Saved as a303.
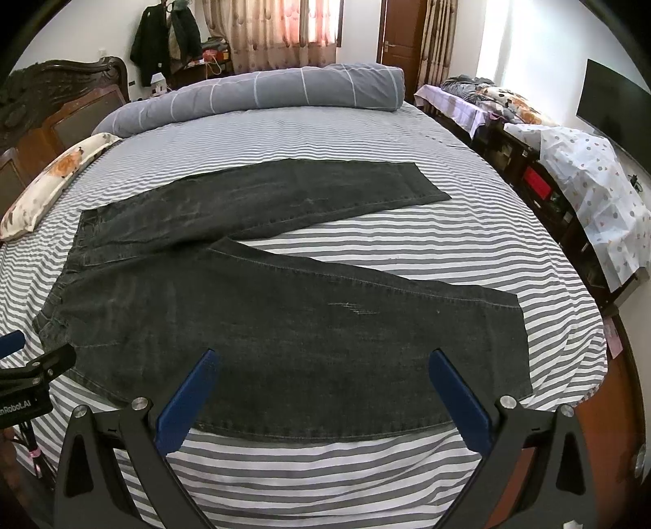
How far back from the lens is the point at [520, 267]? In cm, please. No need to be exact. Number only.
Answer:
33
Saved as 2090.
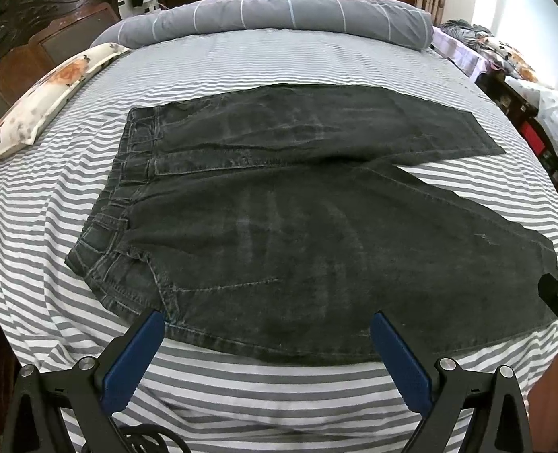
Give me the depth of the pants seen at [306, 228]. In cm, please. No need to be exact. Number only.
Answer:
25
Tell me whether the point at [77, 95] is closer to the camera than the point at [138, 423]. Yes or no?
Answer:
No.
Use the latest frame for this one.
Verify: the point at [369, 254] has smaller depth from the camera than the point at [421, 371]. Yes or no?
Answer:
No.
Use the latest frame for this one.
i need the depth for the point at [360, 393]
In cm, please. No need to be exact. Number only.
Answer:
18
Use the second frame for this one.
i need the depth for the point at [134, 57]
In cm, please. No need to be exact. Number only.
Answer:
62
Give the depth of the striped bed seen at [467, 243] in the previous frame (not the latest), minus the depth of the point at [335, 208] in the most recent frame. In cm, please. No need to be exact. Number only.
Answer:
9
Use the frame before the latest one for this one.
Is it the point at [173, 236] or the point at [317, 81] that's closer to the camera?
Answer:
point at [173, 236]
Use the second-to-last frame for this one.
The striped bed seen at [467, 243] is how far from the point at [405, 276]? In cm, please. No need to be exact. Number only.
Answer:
15
